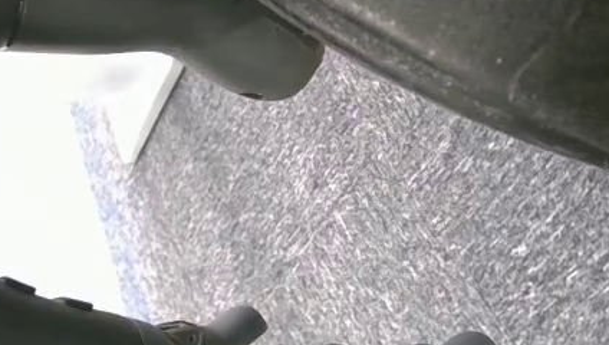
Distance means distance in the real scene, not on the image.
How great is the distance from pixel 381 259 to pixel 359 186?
0.12 m

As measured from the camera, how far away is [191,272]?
1.31 metres

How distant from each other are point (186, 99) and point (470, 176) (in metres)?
0.77

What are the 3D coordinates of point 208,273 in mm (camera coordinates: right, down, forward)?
(-193, 207, 1266)

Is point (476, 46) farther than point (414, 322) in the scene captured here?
No

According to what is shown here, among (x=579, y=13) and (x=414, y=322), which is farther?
(x=414, y=322)

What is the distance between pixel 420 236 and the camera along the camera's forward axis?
88.9 centimetres

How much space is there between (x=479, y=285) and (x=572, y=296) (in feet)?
0.42

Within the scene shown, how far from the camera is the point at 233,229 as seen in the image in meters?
1.22

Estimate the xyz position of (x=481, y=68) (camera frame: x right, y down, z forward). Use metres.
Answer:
(0.017, -0.010, 0.059)

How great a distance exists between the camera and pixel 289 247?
3.586 feet

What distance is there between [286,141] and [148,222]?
19.69 inches

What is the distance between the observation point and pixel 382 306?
92.5 cm

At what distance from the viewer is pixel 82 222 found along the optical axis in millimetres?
1704

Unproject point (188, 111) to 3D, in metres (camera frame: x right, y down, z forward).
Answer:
(-0.255, -0.135, 1.393)

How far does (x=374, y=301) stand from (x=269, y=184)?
324mm

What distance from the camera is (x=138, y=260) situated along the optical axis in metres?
1.48

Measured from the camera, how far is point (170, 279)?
1367mm

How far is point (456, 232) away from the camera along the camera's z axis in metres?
0.84

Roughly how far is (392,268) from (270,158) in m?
0.35
